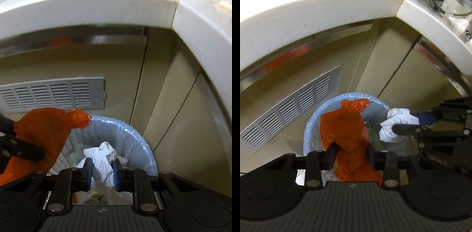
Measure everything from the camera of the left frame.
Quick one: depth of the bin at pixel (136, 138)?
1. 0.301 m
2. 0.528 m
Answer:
1
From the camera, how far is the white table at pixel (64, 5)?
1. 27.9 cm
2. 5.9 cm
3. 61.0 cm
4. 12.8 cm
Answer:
4
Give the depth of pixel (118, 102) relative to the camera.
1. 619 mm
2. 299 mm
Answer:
2
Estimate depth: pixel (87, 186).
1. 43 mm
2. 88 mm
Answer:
2
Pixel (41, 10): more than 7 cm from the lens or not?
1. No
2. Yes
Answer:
2
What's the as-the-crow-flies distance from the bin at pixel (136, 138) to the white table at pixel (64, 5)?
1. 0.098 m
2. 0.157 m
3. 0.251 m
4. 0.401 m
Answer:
3
